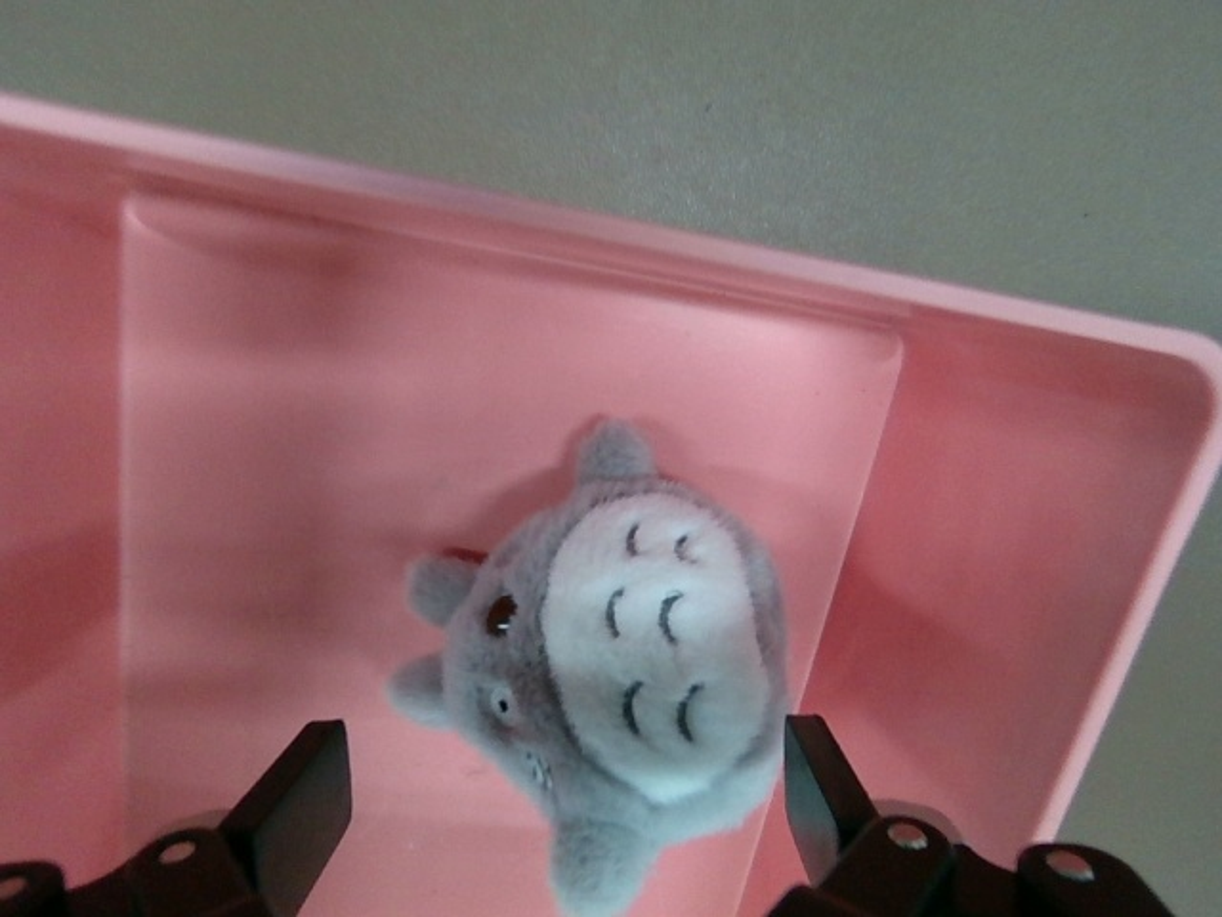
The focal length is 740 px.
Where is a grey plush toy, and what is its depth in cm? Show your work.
Pixel: (608, 663)
Edges: (508, 539), (739, 821)
Apparent span = sqrt((739 - 508)**2 + (821 - 539)**2) = 365 px
Physical span ~ 8.6 cm
Distance = focal length * physical span / apparent span = 740 * 8.6 / 365 = 17.4 cm
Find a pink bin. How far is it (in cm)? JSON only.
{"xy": [291, 373], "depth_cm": 20.6}
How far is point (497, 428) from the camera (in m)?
0.214
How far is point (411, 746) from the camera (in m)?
0.244
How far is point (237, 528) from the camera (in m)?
0.218
